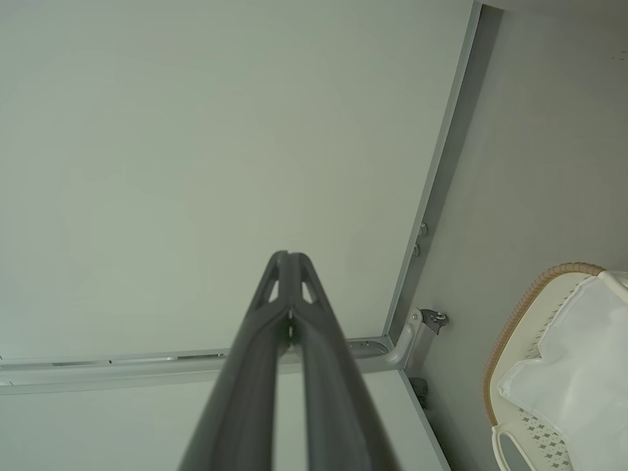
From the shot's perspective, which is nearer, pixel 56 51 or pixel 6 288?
pixel 56 51

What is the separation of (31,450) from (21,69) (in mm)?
775

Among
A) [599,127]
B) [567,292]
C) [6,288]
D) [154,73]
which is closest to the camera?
[567,292]

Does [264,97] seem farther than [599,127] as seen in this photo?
Yes

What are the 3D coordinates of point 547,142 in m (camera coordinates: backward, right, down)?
(-0.556, 0.379, -0.151)

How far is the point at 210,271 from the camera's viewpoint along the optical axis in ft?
2.589

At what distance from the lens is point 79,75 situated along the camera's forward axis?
52.3 cm

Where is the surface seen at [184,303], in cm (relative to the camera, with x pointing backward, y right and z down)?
(-82.3, -34.3, 18.1)

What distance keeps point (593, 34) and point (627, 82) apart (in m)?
0.093

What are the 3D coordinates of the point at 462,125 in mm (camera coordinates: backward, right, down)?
(-759, 334, -248)

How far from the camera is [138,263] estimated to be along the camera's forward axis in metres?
0.733

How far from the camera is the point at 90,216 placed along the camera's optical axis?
2.133ft

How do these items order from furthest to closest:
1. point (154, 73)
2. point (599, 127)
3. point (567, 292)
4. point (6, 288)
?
point (6, 288) → point (154, 73) → point (599, 127) → point (567, 292)

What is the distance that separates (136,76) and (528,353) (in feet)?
2.528

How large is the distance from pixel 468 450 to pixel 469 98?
79.8 centimetres

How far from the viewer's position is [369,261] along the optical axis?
2.858 ft

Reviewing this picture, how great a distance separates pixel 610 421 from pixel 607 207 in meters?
0.275

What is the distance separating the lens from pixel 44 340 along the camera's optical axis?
31.84 inches

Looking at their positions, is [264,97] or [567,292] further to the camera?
[264,97]

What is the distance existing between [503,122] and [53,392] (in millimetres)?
1173

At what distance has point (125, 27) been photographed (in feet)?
1.662

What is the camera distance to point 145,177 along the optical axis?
63.8 cm

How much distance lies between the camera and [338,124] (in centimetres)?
66.4
